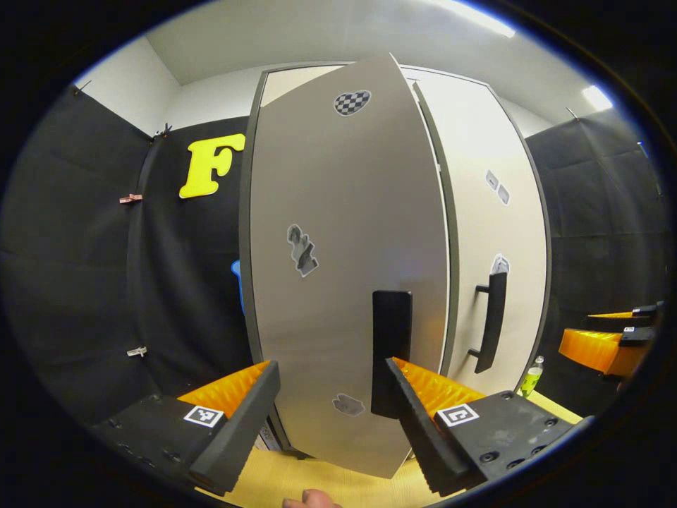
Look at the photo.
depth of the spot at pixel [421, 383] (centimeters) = 10
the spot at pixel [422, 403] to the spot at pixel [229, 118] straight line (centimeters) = 133
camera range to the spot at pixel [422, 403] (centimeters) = 8
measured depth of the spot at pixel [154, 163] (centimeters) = 75
